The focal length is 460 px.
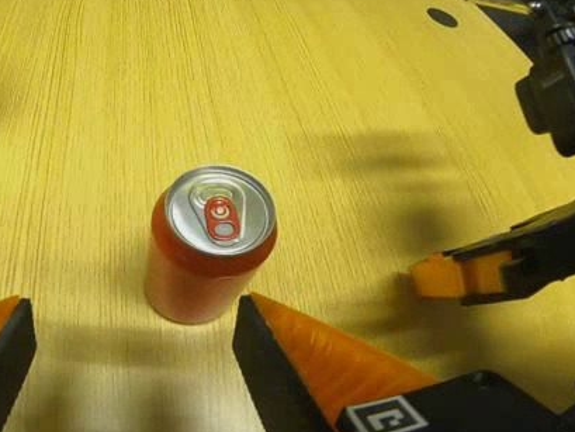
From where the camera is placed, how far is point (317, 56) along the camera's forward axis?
0.454 meters

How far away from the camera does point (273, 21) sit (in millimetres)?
473

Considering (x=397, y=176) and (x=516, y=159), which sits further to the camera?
(x=516, y=159)

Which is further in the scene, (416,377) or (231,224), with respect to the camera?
(231,224)

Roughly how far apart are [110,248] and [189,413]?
13.5cm

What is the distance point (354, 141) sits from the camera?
0.399m

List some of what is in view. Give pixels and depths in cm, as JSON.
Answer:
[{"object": "can", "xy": [212, 244], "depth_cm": 18.9}]

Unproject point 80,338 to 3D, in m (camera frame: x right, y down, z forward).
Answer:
(-0.119, 0.091, 0.248)

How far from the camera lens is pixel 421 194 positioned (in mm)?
385

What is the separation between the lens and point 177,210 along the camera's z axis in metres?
0.191

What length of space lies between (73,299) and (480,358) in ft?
0.987

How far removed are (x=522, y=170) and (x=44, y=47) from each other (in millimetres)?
530

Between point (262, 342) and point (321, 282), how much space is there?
0.186 meters

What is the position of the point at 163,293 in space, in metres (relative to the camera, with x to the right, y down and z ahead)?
(-0.064, 0.049, 0.234)

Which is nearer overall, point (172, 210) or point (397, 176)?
point (172, 210)

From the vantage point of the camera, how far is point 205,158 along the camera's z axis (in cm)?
34.6

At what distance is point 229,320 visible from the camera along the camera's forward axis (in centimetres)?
28.5

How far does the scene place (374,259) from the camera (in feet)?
1.113
